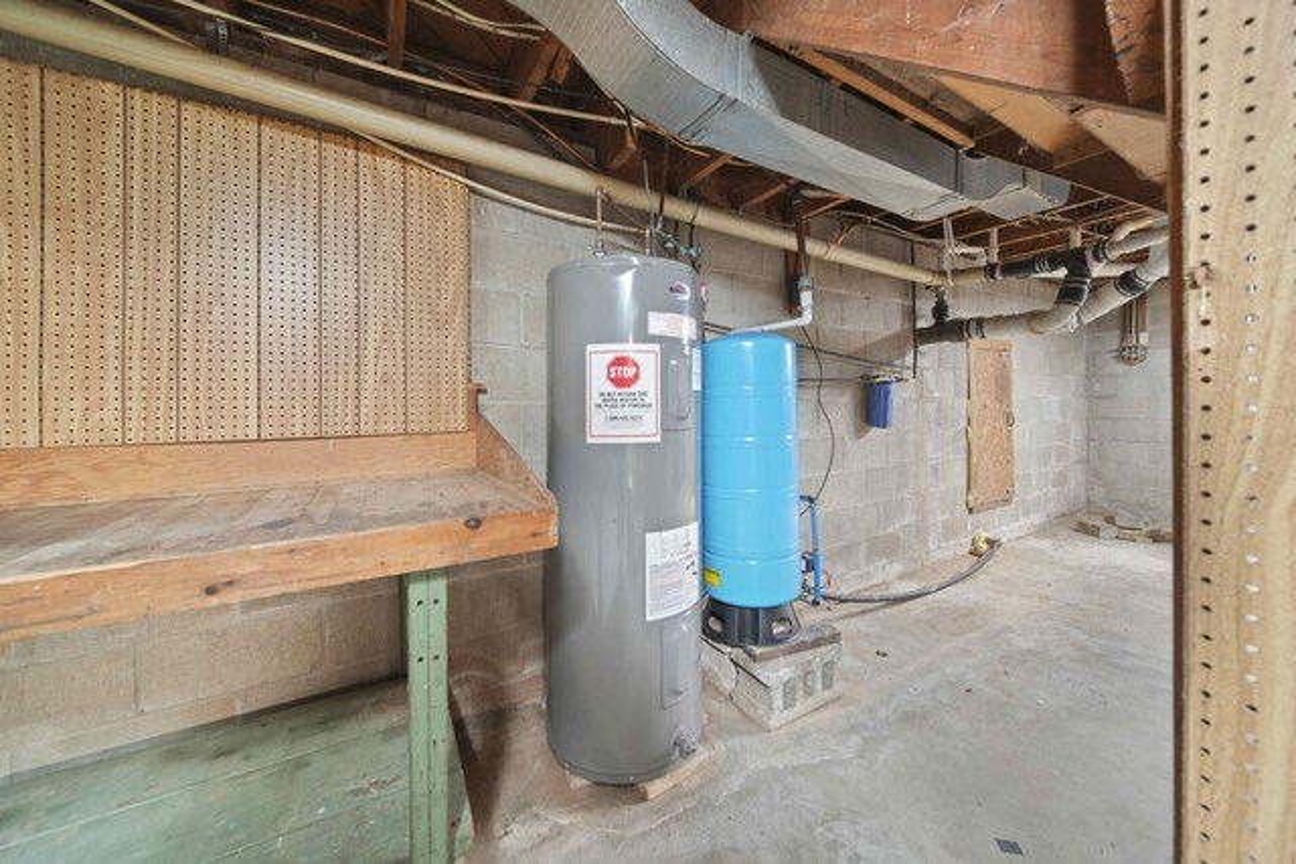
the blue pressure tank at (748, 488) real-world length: 1.18 m.
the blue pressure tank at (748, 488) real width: 0.36 m.
